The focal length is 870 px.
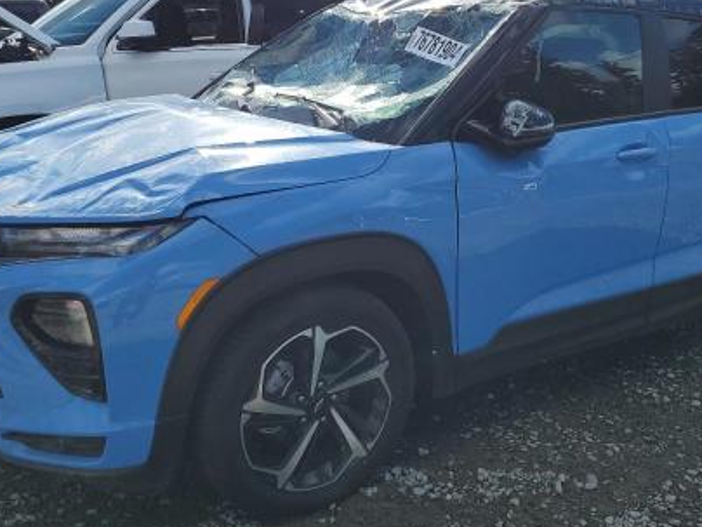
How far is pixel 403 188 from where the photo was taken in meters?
2.80

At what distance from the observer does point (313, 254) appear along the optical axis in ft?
8.60

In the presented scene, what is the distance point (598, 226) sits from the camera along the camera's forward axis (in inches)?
131

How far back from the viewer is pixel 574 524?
2845 millimetres

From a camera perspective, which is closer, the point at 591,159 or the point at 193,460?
the point at 193,460

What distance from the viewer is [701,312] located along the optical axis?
3994 mm

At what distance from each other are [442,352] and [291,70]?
1.48 metres

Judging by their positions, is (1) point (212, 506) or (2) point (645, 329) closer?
(1) point (212, 506)

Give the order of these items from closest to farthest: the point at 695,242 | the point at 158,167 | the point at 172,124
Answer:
the point at 158,167 → the point at 172,124 → the point at 695,242

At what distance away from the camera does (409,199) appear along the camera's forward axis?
2801mm

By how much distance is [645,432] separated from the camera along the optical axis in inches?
135

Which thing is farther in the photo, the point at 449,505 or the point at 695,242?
the point at 695,242

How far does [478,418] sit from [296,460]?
1041 millimetres

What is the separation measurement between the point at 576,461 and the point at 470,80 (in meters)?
1.45

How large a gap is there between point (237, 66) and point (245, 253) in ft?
6.26

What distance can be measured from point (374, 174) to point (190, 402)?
89 cm

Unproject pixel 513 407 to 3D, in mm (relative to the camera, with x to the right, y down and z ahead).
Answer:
(682, 604, 3650)

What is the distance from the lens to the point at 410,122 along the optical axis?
296 centimetres

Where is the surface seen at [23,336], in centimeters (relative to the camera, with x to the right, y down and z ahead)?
(-90, 20, 247)

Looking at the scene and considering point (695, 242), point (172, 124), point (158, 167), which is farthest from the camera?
point (695, 242)

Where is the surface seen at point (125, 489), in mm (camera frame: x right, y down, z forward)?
(-650, 654, 2580)

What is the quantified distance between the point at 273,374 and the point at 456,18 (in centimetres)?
161

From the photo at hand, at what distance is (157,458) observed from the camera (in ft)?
8.26
